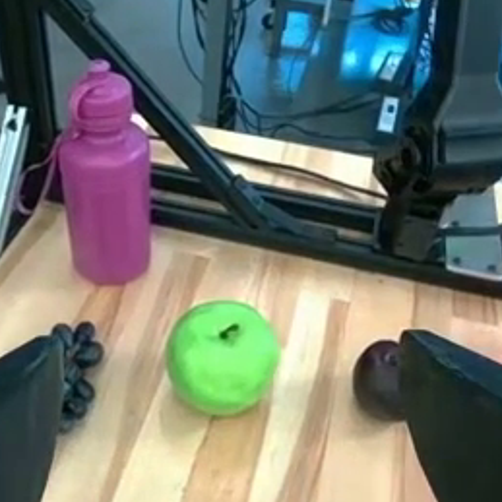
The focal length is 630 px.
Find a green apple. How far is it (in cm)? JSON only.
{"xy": [223, 340], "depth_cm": 43.3}
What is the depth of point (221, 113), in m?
1.910
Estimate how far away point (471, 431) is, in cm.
8.5
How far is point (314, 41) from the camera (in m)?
2.655
